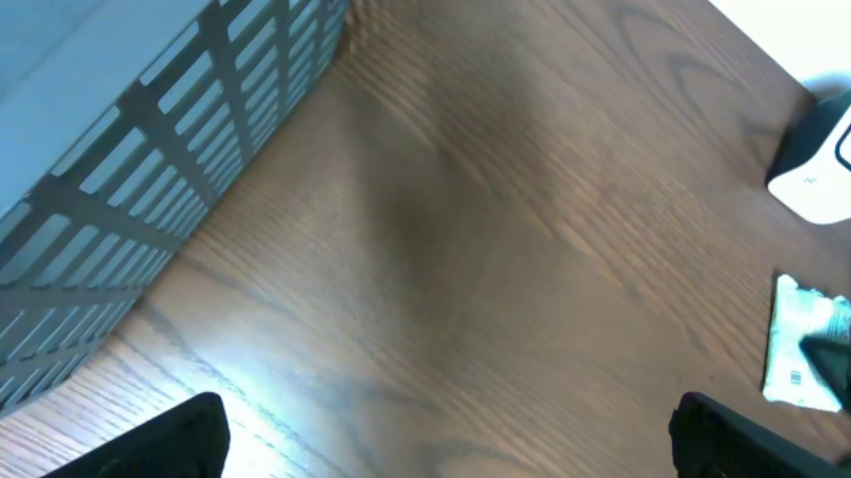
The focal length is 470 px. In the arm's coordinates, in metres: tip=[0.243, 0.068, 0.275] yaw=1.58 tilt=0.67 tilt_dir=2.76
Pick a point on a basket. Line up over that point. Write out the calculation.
Basket: pixel (142, 168)
Spot straight below the gripper: (338, 351)
Offset right in the image ≈ -0.094 m
Offset up in the image ≈ 0.081 m
Image right, in the arm's axes = (cos(yaw), sin(yaw)) = (cos(1.58), sin(1.58)) = (-0.009, 1.000)
Image up, in the arm's axes = (-sin(yaw), cos(yaw)) = (-1.000, -0.009)
Move = offset right · image right + offset up · image up = -0.094 · (-0.009, 1.000) + 0.081 · (-1.000, -0.009) = (-0.080, -0.095) m
New position = tip + move = (0.243, 0.068) + (-0.080, -0.095) = (0.163, -0.027) m
Distance to move = √((-0.080)² + (-0.095)²) = 0.124 m
Lined up already (within 0.02 m)? 0.124 ≥ 0.02, so no
